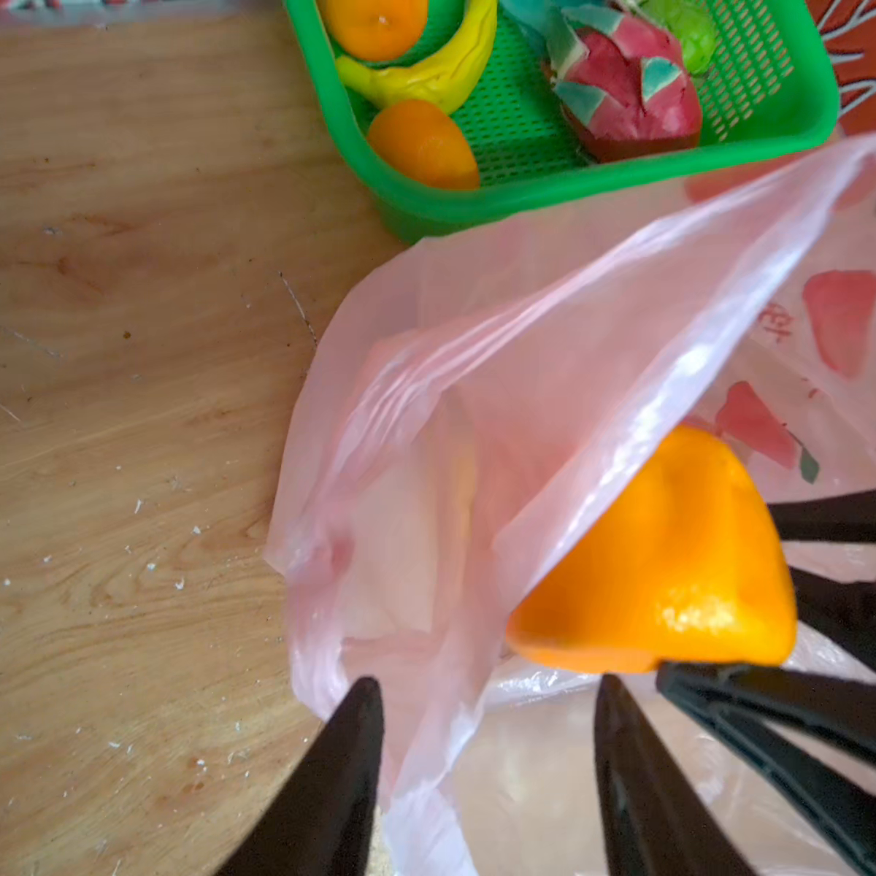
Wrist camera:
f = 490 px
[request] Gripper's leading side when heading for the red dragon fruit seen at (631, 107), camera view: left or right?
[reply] right
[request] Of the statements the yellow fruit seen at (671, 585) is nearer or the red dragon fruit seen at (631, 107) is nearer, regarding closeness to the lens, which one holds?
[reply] the yellow fruit is nearer
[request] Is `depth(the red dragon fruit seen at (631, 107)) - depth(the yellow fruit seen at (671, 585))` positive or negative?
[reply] positive
